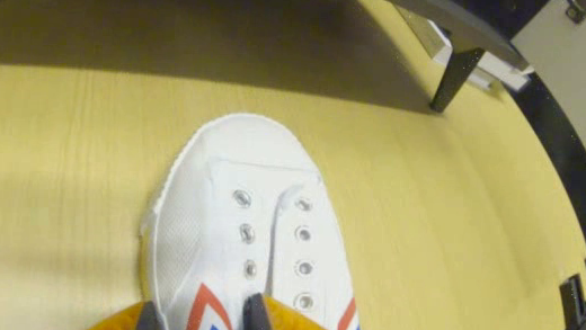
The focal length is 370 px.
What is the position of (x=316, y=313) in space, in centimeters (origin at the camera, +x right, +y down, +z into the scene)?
(1.3, 7.0, 14.0)

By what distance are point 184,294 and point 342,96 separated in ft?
0.719

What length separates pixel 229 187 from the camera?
0.518 ft

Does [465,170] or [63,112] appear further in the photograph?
[465,170]

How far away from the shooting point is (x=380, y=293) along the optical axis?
0.654ft

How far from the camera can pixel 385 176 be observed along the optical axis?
0.850ft

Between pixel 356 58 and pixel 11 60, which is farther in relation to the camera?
pixel 356 58

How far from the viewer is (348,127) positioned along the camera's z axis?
0.883 feet

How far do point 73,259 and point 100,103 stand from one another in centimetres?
10.0

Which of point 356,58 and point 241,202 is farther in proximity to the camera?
point 356,58

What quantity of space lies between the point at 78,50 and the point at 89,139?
0.077 m

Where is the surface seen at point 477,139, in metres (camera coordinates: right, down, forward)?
(0.222, -0.030, 0.387)

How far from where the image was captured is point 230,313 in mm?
120

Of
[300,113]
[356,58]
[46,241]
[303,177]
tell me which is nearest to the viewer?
[46,241]

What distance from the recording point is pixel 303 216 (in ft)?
0.561

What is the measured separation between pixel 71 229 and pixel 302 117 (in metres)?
0.171

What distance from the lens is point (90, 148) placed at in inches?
6.25

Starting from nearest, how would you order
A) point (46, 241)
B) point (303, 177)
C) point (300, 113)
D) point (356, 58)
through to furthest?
point (46, 241), point (303, 177), point (300, 113), point (356, 58)

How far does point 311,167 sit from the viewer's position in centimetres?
19.5

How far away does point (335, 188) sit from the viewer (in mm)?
227

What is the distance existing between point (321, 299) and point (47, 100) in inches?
7.04

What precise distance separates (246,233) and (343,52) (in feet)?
0.821

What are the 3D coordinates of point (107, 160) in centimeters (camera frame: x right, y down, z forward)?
(-9.1, -0.2, 16.1)
